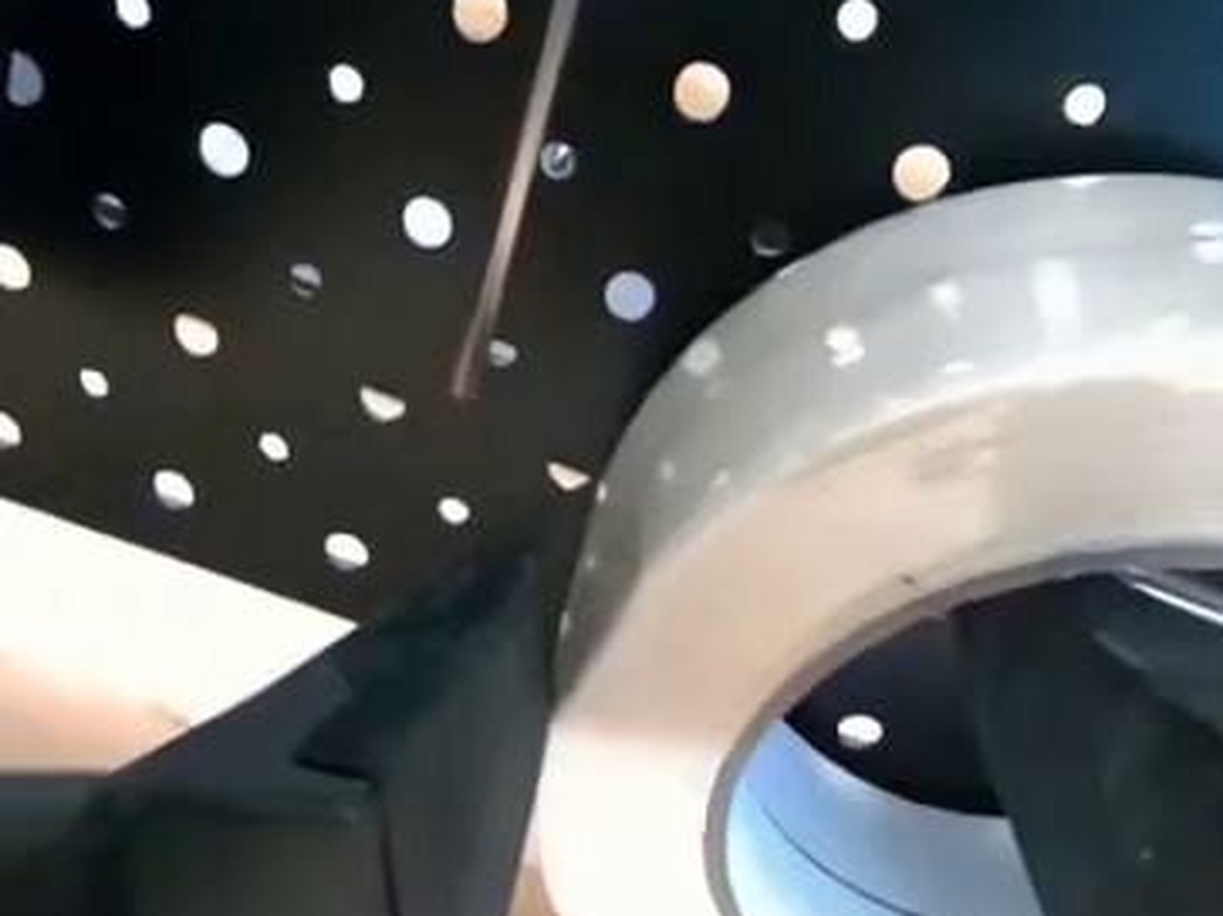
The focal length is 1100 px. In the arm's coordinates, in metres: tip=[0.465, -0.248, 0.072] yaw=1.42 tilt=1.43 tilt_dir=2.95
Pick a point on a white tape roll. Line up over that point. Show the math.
White tape roll: pixel (1089, 370)
Where the gripper would land: (759, 548)
Gap right in the image ≈ 0.013 m
Gap up in the image ≈ -0.017 m (as if seen from straight overhead; perspective puts the point's pixel above the landing spot)
Image right, in the arm's axes = (cos(yaw), sin(yaw)) = (cos(1.42), sin(1.42)) = (0.150, 0.989)
Image up, in the arm's axes = (-sin(yaw), cos(yaw)) = (-0.989, 0.150)
Move = gap right · image right + gap up · image up = 0.013 · (0.150, 0.989) + (-0.017) · (-0.989, 0.150) = (0.019, 0.010) m
Goal = tip + move = (0.465, -0.248) + (0.019, 0.010) = (0.484, -0.238) m
Length of the move = √(0.019² + 0.010²) = 0.021 m
Lined up before the move (within 0.02 m)? 0.021 ≥ 0.02, so no
